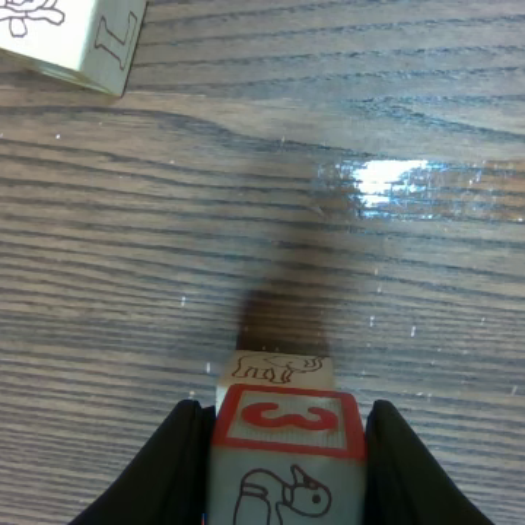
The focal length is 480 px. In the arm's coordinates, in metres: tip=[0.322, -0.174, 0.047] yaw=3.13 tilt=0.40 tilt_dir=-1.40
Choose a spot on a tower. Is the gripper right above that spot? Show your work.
Tower: pixel (286, 420)
Where the gripper would land: (268, 430)
Error right in the picture ≈ 0.004 m
Error up in the picture ≈ 0.004 m
Picture right, in the arm's axes = (cos(yaw), sin(yaw)) = (cos(3.13), sin(3.13)) = (-1.000, 0.012)
Picture up, in the arm's axes = (-sin(yaw), cos(yaw)) = (-0.012, -1.000)
Move = error right × picture right + error up × picture up = 0.004 × (-1.000, 0.012) + 0.004 × (-0.012, -1.000) = (-0.004, -0.004) m
Goal = tip + move = (0.322, -0.174) + (-0.004, -0.004) = (0.318, -0.178) m
Length of the move = √((-0.004)² + (-0.004)²) = 0.006 m
Lined up (within 0.02 m)? 0.006 < 0.02, so yes
